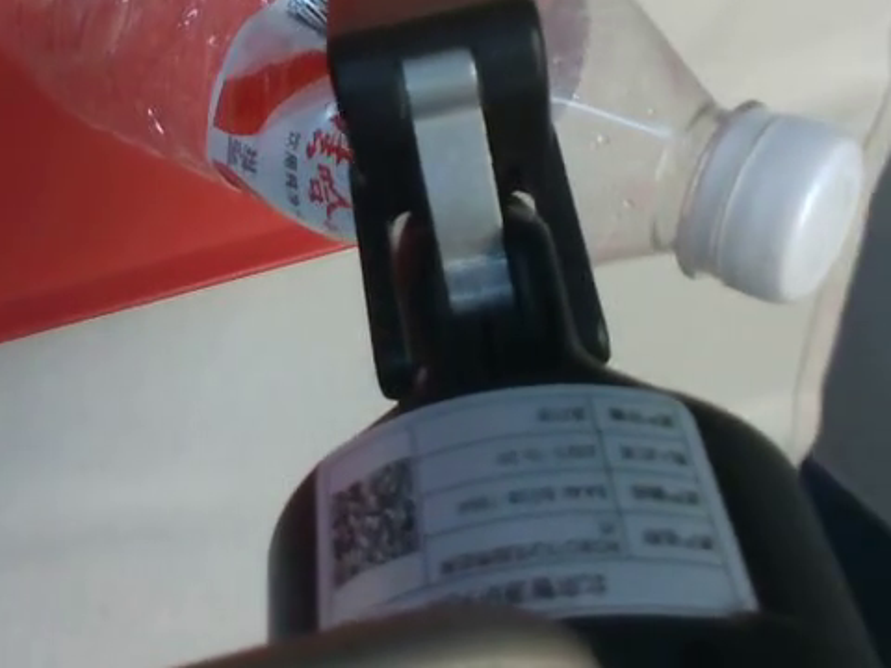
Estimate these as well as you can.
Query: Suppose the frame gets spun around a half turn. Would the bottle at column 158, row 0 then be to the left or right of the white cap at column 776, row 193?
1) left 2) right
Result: 2) right
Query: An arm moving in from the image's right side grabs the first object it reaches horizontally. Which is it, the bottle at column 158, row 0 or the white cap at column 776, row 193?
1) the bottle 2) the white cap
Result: 2) the white cap
